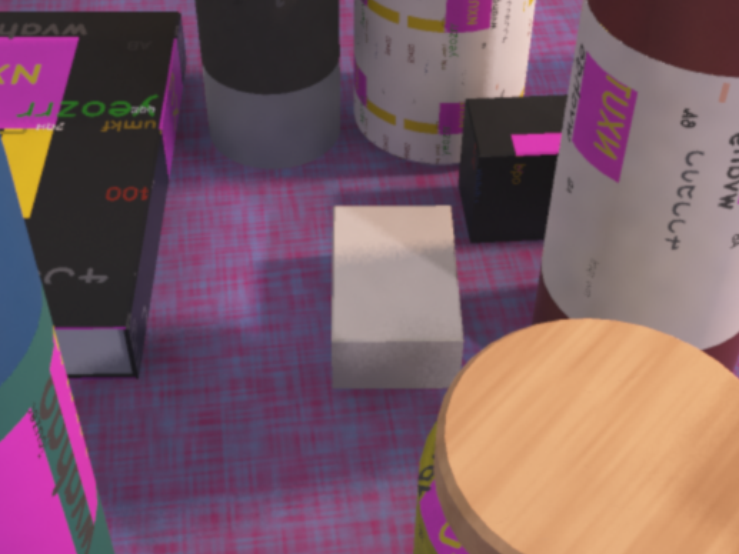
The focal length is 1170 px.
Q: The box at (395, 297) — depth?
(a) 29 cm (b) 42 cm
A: b
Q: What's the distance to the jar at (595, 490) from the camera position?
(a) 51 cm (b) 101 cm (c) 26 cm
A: c
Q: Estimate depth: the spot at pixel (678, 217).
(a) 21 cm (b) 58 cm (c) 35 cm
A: c
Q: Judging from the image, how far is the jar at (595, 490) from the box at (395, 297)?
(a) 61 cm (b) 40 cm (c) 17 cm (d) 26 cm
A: c
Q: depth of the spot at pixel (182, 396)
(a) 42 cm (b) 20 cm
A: a
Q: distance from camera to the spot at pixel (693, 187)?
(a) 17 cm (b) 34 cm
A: b
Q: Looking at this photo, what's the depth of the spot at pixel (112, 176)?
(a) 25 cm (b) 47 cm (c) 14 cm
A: b
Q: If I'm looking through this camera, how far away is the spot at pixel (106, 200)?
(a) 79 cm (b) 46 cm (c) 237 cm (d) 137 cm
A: b
